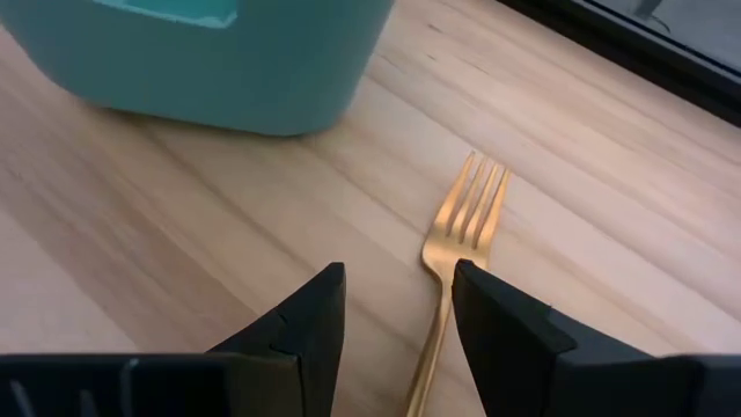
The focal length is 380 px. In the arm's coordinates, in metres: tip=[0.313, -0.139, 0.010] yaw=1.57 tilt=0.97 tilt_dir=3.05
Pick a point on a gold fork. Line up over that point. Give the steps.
Gold fork: at (461, 239)
Where the gripper would land: (390, 303)
Error right in the image ≈ 0.027 m
Error up in the image ≈ 0.025 m
Image right, in the arm's axes = (cos(yaw), sin(yaw)) = (cos(1.57), sin(1.57)) = (0.001, 1.000)
Image up, in the arm's axes = (-sin(yaw), cos(yaw)) = (-1.000, 0.001)
Move = error right × image right + error up × image up = 0.027 × (0.001, 1.000) + 0.025 × (-1.000, 0.001) = (-0.025, 0.027) m
Goal = tip + move = (0.313, -0.139) + (-0.025, 0.027) = (0.288, -0.112) m
Length of the move = √((-0.025)² + 0.027²) = 0.037 m
Lined up before the move (within 0.02 m)? 0.037 ≥ 0.02, so no
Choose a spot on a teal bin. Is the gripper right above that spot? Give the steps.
Teal bin: at (235, 64)
Where the gripper would land: (390, 303)
Error right in the image ≈ -0.053 m
Error up in the image ≈ 0.049 m
Image right, in the arm's axes = (cos(yaw), sin(yaw)) = (cos(1.57), sin(1.57)) = (0.001, 1.000)
Image up, in the arm's axes = (-sin(yaw), cos(yaw)) = (-1.000, 0.001)
Move = error right × image right + error up × image up = -0.053 × (0.001, 1.000) + 0.049 × (-1.000, 0.001) = (-0.049, -0.053) m
Goal = tip + move = (0.313, -0.139) + (-0.049, -0.053) = (0.264, -0.192) m
Length of the move = √((-0.049)² + (-0.053)²) = 0.072 m
Lined up (within 0.02 m)? 0.072 ≥ 0.02, so no
